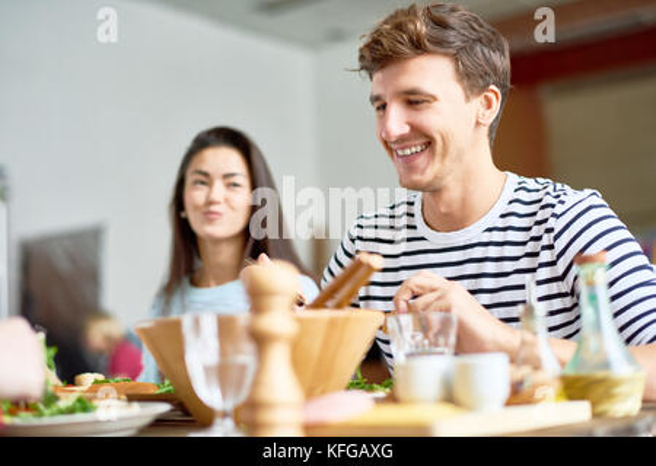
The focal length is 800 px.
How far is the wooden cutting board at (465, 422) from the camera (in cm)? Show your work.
Edges: (329, 424), (584, 422)
Real size ≈ 21.5 cm
Size in pixels = √((584 − 329)² + (424 − 422)²) = 255 px
Depth = focal length × real size / size in pixels = 800 × 21.5 / 255 = 67.5 cm
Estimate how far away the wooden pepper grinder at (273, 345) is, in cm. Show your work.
Edges: (272, 260), (271, 436)
Real size ≈ 13.1 cm
Size in pixels = √((272 − 271)² + (436 − 260)²) = 176 px
Depth = focal length × real size / size in pixels = 800 × 13.1 / 176 = 59.5 cm
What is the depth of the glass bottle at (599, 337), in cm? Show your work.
Edges: (601, 252), (600, 417)
Real size ≈ 16.0 cm
Size in pixels = √((601 − 600)² + (417 − 252)²) = 165 px
Depth = focal length × real size / size in pixels = 800 × 16.0 / 165 = 77.6 cm
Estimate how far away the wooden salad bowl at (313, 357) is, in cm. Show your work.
Edges: (136, 334), (384, 320)
Real size ≈ 24.2 cm
Size in pixels = √((384 − 136)² + (334 − 320)²) = 248 px
Depth = focal length × real size / size in pixels = 800 × 24.2 / 248 = 78.1 cm
